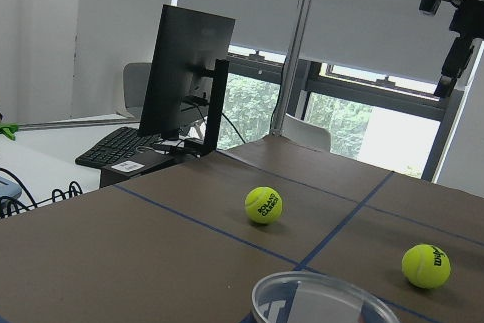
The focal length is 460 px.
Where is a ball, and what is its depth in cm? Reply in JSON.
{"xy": [425, 262], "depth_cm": 70.0}
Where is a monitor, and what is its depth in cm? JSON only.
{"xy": [189, 67], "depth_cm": 126.2}
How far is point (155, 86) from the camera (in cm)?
112.4
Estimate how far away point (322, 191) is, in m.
1.084
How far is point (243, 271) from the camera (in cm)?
68.7
